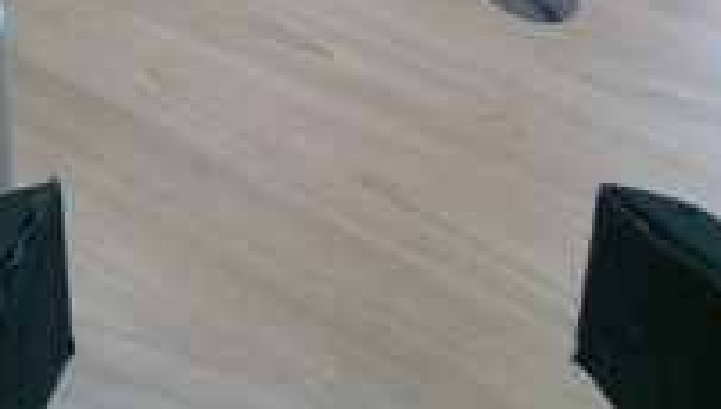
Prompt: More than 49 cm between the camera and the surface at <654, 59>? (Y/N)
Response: N

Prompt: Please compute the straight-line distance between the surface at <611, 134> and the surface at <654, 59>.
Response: 6.4 cm

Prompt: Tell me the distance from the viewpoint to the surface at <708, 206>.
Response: 32.1 cm

